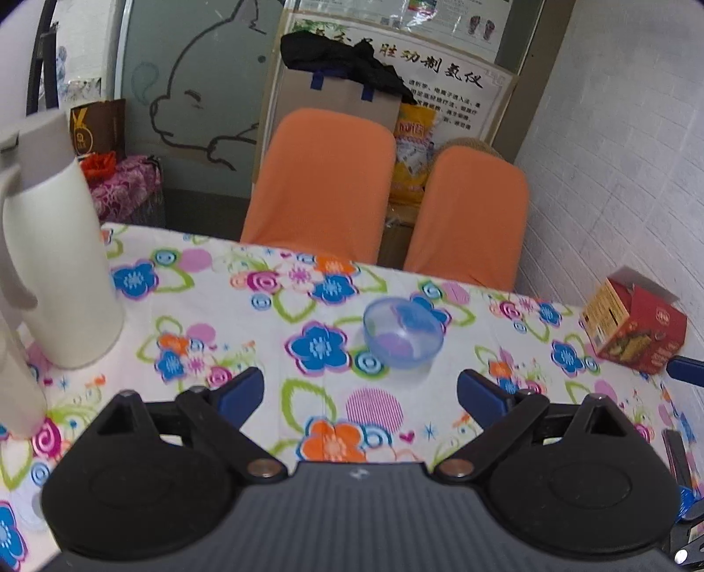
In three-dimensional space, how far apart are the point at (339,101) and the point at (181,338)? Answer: 93.9 centimetres
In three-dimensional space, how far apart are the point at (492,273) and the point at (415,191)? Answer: 46.0 centimetres
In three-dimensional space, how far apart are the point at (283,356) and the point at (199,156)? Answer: 131.4 centimetres
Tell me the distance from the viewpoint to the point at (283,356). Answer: 35.7 centimetres
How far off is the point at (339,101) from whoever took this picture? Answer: 95.8 centimetres
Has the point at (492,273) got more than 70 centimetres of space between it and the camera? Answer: yes
